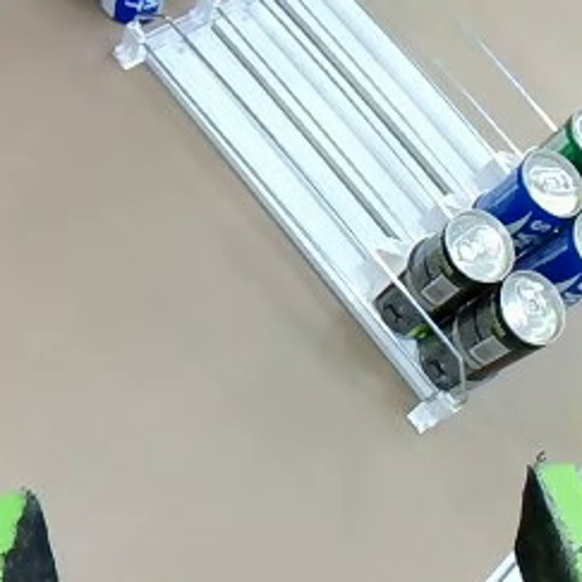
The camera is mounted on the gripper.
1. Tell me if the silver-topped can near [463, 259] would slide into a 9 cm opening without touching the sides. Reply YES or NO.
YES
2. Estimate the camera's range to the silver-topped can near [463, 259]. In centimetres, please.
approx. 54.0 cm
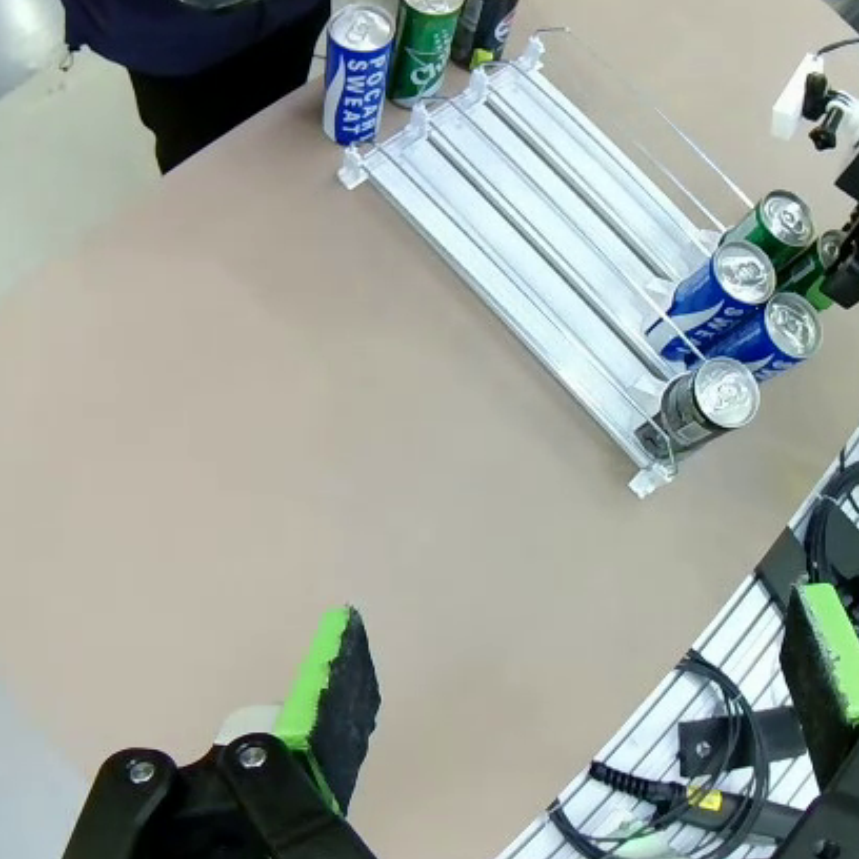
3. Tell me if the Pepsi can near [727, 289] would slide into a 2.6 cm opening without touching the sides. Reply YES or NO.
NO
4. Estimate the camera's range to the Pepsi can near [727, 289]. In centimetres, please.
approx. 53.0 cm
